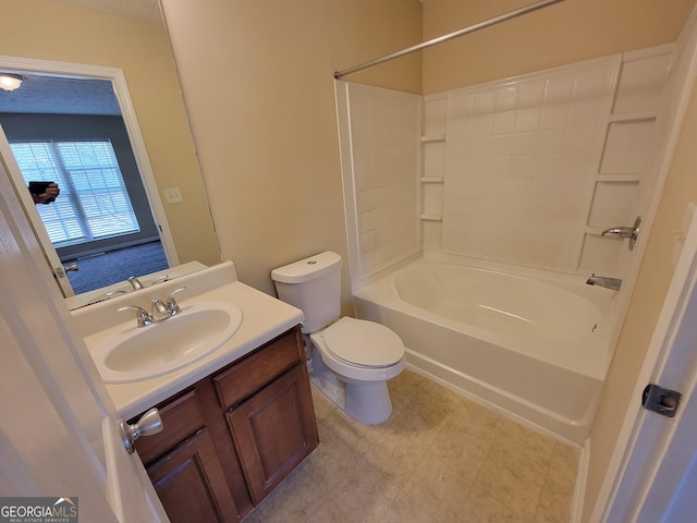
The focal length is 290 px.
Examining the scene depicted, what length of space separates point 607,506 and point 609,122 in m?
1.91

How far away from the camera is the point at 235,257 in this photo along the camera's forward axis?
146 cm

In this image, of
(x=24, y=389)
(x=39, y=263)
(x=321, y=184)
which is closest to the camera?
(x=24, y=389)

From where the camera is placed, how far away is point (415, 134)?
2.33m

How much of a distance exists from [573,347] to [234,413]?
1560 mm

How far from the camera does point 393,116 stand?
2.10 meters

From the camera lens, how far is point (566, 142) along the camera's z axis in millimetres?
1823

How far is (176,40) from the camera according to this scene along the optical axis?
3.72ft

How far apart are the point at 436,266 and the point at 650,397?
2013 millimetres

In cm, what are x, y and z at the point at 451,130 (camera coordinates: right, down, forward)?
(79, -100, 224)

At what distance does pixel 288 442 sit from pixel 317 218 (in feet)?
3.79

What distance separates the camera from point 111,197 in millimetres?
1141

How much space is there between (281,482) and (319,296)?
2.82ft

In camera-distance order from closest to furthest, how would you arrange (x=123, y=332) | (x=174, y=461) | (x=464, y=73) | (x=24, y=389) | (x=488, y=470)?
(x=24, y=389) → (x=174, y=461) → (x=123, y=332) → (x=488, y=470) → (x=464, y=73)

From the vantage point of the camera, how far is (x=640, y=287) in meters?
0.94

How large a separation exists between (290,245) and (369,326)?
0.65 m

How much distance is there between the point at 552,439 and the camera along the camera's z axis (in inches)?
57.1

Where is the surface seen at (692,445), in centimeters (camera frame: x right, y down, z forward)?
(58, 31, 50)

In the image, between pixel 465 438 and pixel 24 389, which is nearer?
pixel 24 389

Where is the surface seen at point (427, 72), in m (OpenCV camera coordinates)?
(0.61, -1.45, 2.26)

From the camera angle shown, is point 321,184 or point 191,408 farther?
point 321,184

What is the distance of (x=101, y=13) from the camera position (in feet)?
3.26
